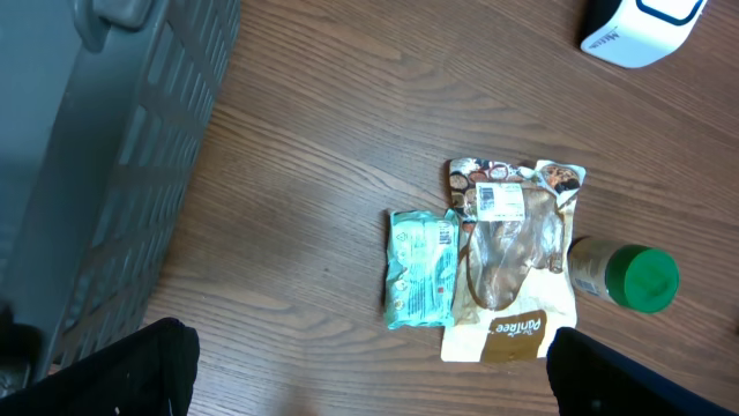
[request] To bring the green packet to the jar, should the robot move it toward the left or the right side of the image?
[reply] right
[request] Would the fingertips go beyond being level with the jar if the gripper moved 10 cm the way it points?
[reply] no
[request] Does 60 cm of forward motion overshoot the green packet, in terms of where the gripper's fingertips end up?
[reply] yes
